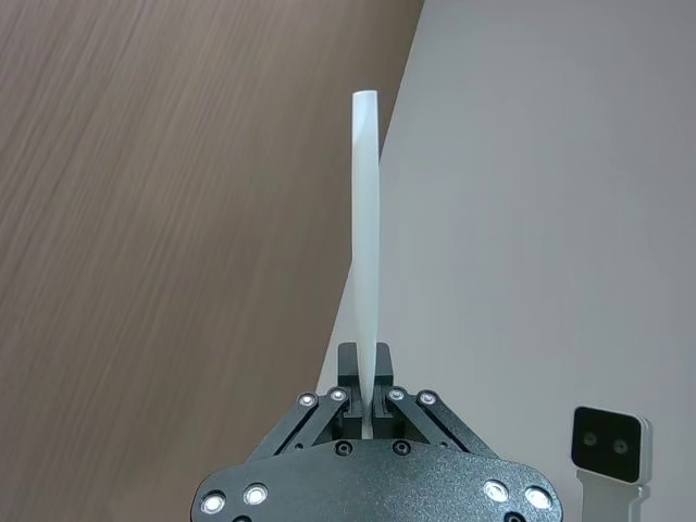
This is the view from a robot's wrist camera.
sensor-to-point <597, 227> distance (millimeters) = 636
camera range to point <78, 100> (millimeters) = 269
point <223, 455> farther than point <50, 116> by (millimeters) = 261
